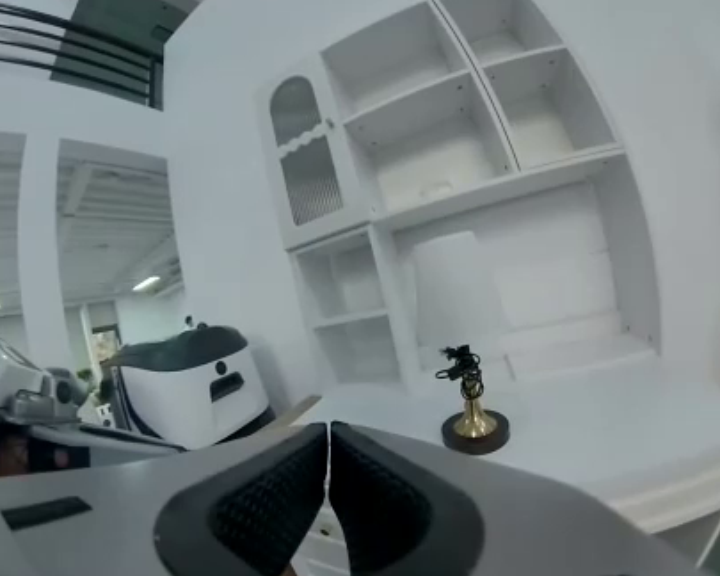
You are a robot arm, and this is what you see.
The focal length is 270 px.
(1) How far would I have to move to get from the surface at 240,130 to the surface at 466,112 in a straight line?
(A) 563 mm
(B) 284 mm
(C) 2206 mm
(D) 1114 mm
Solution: (D) 1114 mm
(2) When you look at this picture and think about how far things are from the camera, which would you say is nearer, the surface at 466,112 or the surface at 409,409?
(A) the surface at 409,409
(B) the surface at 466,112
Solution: (A) the surface at 409,409
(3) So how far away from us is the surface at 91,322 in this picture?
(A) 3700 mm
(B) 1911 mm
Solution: (A) 3700 mm
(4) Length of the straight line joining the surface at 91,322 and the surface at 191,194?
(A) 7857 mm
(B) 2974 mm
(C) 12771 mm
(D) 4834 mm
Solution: (D) 4834 mm
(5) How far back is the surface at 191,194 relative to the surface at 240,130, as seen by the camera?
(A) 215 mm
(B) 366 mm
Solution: (A) 215 mm
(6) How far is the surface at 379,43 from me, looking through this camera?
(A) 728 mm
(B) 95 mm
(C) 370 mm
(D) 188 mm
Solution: (A) 728 mm
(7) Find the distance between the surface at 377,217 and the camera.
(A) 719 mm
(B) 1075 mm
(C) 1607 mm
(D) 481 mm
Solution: (A) 719 mm
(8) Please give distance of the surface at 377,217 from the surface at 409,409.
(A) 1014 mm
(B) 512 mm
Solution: (B) 512 mm
